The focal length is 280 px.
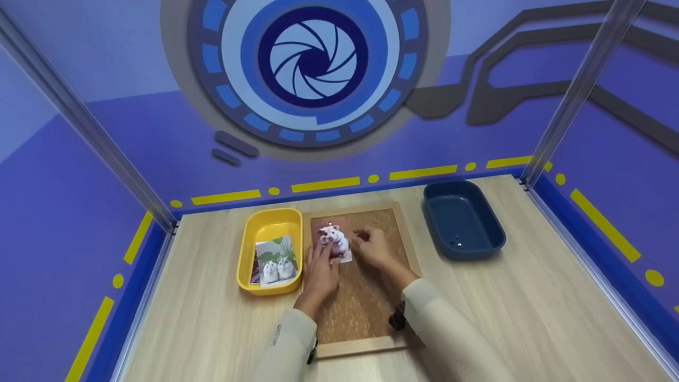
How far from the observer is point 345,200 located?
913mm

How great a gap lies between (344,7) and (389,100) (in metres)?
0.244

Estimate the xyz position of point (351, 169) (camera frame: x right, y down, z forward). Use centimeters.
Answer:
(4.9, -5.2, 87.3)

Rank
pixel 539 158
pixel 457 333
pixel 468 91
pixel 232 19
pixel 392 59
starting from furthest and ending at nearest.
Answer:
pixel 539 158 → pixel 468 91 → pixel 392 59 → pixel 232 19 → pixel 457 333

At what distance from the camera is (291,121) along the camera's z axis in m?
0.734

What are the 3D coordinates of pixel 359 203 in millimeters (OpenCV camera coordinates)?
(76, 55, 893)

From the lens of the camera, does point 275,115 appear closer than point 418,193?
Yes

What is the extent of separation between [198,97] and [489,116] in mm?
755

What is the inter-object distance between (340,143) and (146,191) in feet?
1.908

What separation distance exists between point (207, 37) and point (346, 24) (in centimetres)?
28.1

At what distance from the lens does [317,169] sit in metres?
0.857

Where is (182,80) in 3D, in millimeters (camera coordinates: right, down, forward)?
(-341, -236, 625)

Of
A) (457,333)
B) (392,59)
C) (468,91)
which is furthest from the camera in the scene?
(468,91)

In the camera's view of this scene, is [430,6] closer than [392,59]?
Yes

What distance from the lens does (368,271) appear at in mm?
729

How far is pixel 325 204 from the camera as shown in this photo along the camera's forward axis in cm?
90.5

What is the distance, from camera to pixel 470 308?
65.7cm

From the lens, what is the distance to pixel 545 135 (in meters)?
0.826

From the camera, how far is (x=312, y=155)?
2.692 feet

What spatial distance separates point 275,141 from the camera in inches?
30.28

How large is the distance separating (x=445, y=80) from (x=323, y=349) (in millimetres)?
688

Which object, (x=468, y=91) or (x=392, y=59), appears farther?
(x=468, y=91)

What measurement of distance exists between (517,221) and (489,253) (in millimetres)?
158
